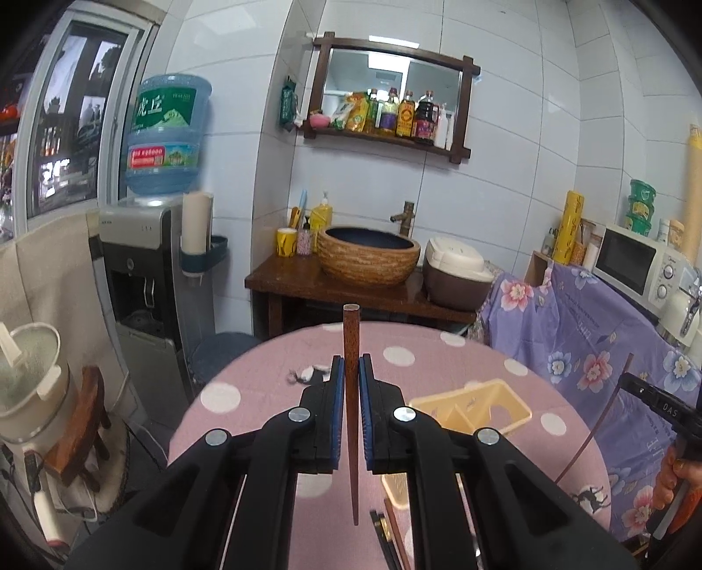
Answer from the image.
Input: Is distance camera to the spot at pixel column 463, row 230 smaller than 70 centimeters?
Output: No
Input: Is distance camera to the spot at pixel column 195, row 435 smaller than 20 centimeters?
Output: No
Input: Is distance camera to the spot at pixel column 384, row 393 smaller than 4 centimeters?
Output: No
